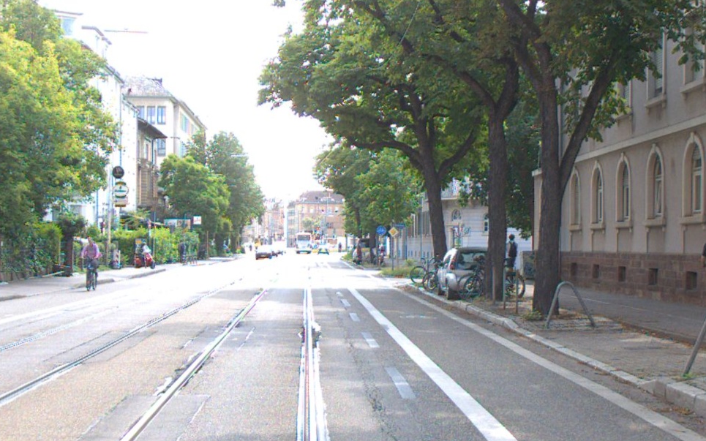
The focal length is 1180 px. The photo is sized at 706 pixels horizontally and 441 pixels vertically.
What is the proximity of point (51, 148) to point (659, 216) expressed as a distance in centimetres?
2500

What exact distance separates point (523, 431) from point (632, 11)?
41.7 feet

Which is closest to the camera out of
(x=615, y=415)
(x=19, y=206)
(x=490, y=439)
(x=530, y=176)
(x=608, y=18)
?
(x=490, y=439)

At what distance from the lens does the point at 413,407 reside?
11.1 m

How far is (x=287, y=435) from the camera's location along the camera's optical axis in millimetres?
9534

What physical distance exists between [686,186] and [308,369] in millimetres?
16373

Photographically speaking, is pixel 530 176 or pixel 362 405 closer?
pixel 362 405

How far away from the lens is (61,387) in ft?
40.4

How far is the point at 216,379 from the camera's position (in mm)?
13328

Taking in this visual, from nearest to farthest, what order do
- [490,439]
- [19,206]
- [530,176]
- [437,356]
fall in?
1. [490,439]
2. [437,356]
3. [19,206]
4. [530,176]

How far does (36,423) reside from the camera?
10.0 metres

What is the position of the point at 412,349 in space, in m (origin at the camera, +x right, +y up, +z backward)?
(0.88, -1.82, -17.45)

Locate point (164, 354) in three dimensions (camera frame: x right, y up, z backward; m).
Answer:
(-2.61, -1.76, -16.24)

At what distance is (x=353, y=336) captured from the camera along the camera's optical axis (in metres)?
19.4

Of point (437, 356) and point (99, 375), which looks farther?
point (437, 356)

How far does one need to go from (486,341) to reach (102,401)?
909 centimetres

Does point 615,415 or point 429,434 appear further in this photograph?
point 615,415

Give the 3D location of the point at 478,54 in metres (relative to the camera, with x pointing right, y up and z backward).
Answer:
(3.16, 3.98, -29.76)

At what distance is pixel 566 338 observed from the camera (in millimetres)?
19638

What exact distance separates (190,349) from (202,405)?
574 cm

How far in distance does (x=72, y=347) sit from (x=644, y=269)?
18.7 metres

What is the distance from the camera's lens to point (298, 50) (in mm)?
42102

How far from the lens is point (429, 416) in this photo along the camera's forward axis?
34.9ft
